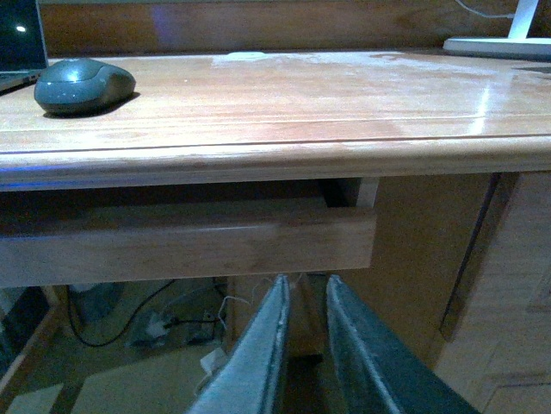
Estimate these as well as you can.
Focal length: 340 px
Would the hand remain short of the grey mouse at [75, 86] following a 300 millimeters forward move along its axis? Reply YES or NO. NO.
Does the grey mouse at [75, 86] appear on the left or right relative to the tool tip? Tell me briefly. The grey mouse at [75, 86] lies to the gripper's left.
